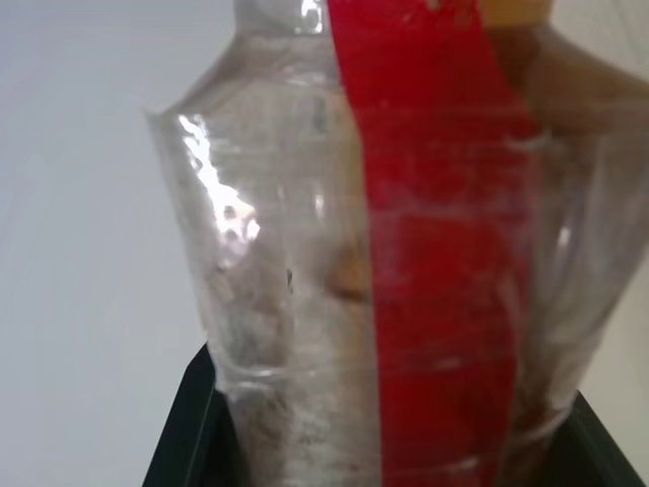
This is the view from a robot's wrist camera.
Tell me the distance from the viewpoint to the surface at (647,256).
14.0cm
How far off is the surface at (647,256) from the surface at (213,380)?
15.3cm
Quick check: how far is the surface at (566,432) from the surface at (213,449)?
6.0cm
Please give distance of the surface at (171,447) from the surface at (178,418).
0.5cm
Give the depth of the surface at (213,449) relative to the camera.
6.1cm
Where along the depth axis is the surface at (171,447), counting from the camera?
6.0cm
How far is the surface at (178,418) from where the picture was taken?
6.4cm
